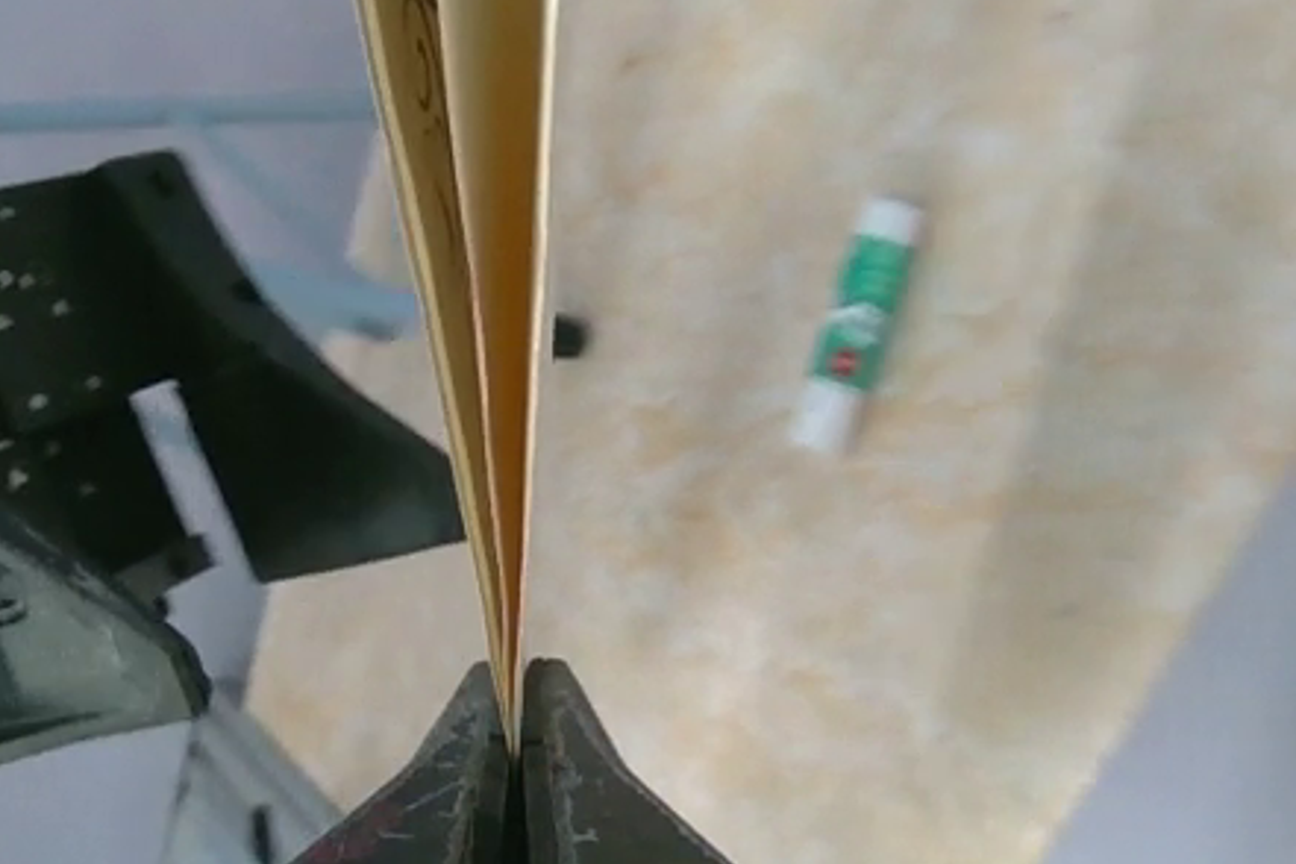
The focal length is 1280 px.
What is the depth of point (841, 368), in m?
0.415
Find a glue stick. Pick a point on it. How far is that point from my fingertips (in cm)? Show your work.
Where the fingertips would meet: at (522, 690), depth ≈ 14.9 cm
Glue stick: at (853, 321), depth ≈ 40.9 cm
Ahead = object depth − fingertip depth = 40.9 − 14.9 = 26.0 cm
Right of the fingertips ≈ 10.0 cm
Down from the fingertips ≈ -8.2 cm
Straight-line distance = √(ahead² + right² + down²) = √(26.0² + 10.0² + (-8.2)²) = 29.0 cm
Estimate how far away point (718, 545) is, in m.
0.475
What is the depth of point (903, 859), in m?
0.387
